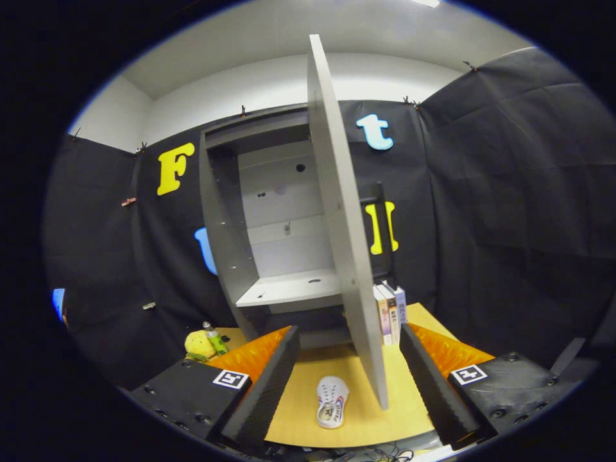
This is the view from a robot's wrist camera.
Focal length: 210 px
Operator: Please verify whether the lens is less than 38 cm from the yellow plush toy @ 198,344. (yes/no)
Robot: no
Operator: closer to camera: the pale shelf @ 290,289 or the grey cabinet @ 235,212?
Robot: pale shelf
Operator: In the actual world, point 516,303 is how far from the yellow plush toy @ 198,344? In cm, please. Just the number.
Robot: 137.9
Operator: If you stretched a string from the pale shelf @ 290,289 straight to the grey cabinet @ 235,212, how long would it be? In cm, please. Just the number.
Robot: 38.9
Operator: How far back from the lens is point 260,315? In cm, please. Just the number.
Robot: 76.5
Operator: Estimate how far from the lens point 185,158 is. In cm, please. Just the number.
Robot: 101.8
